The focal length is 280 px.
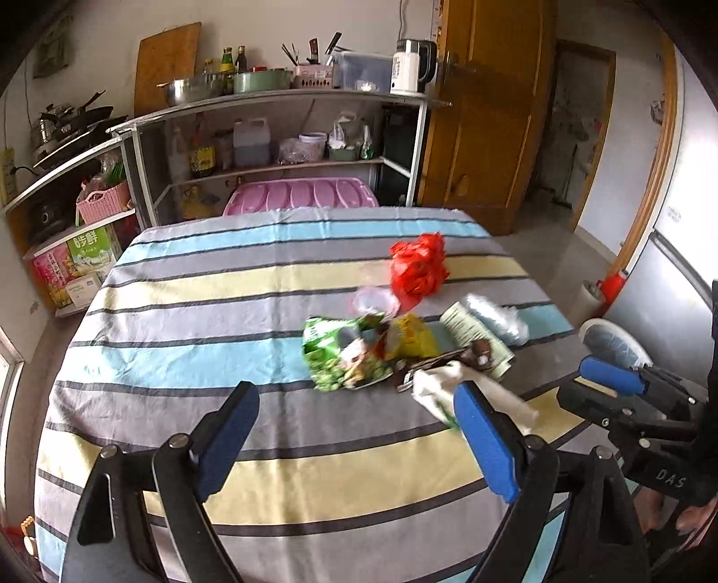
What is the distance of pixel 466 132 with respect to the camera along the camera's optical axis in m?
1.01

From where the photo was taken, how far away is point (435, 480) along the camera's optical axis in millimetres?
148

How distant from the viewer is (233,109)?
0.86 metres

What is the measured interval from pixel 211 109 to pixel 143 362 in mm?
1027

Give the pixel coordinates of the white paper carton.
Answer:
(453,388)

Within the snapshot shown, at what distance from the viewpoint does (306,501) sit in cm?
13.5

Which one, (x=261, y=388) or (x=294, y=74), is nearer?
(x=261, y=388)

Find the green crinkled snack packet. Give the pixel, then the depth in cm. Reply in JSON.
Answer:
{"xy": [343, 354], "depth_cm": 19.1}

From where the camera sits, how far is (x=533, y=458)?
0.06m

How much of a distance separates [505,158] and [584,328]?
4.181ft

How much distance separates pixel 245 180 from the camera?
1.05 metres

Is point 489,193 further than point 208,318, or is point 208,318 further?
point 489,193

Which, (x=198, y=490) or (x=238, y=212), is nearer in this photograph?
(x=198, y=490)

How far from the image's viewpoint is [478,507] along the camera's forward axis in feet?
0.43

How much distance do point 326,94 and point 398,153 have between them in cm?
49.8

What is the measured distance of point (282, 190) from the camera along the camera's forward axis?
97.5 centimetres

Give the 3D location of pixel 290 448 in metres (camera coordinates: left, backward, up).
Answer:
(0.042, -0.160, -0.091)

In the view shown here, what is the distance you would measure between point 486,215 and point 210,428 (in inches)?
64.90

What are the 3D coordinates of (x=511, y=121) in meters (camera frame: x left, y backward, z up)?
(-0.801, -1.004, 0.961)
